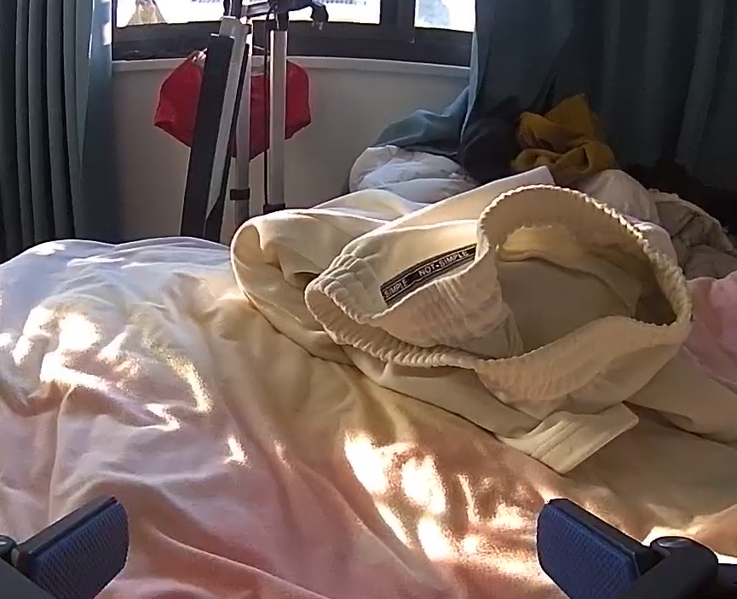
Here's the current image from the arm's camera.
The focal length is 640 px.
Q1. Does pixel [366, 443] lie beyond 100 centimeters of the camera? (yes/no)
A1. no

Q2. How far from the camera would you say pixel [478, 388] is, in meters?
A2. 0.448 meters from the camera.

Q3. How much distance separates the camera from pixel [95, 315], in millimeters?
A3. The depth is 493 millimeters.

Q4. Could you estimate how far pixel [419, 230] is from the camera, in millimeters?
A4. That's 463 millimeters.

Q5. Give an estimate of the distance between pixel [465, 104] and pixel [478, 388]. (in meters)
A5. About 1.173 meters.

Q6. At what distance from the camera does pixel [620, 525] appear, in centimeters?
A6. 35.1 centimeters.

